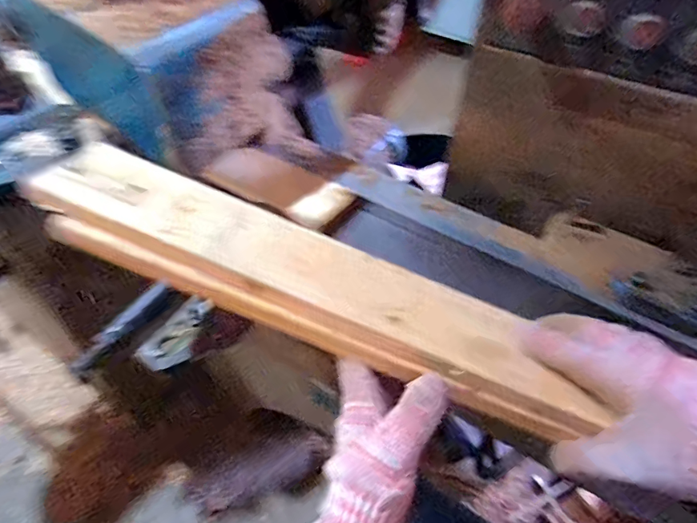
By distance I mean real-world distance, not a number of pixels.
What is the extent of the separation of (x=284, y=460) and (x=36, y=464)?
694 millimetres

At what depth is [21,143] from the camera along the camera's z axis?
68.0 cm

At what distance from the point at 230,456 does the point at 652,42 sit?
122.9cm

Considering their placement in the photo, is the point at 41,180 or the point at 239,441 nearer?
the point at 41,180

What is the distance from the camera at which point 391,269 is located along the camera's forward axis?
0.40m

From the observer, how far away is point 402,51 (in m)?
1.94

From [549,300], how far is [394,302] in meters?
0.24

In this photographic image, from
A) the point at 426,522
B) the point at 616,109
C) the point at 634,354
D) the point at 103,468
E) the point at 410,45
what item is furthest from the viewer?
the point at 410,45

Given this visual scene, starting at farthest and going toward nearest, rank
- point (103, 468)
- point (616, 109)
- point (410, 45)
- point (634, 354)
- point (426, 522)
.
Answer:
1. point (410, 45)
2. point (103, 468)
3. point (426, 522)
4. point (616, 109)
5. point (634, 354)

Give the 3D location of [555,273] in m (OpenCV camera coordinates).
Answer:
(0.238, 0.013, 0.528)

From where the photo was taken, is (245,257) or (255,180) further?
(255,180)

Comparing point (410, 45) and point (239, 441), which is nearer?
point (239, 441)

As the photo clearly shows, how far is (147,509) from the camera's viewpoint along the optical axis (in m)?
1.12

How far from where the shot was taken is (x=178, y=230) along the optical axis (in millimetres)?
367

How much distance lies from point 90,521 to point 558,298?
46.20 inches

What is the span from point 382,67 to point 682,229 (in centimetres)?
171.2

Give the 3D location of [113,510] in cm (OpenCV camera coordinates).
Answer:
(-57.2, 60.5, 111.6)

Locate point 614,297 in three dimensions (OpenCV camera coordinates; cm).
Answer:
(29.2, 4.0, 50.3)

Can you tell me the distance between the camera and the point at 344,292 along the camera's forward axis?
0.37m

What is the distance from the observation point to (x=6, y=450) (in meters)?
1.28

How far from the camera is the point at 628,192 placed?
55.7cm

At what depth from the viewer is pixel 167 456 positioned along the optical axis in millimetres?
1209

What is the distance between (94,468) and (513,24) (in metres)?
1.30
